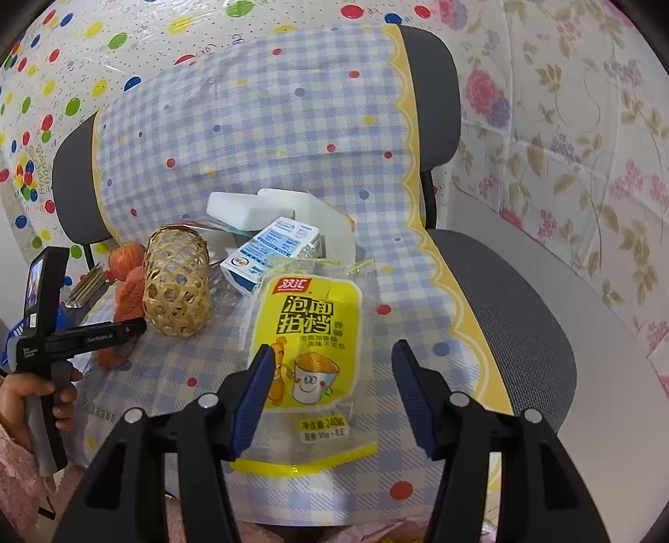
can see the yellow snack packet: Yes.
the grey chair seat seen at 505,305 z distance from camera: 228 mm.
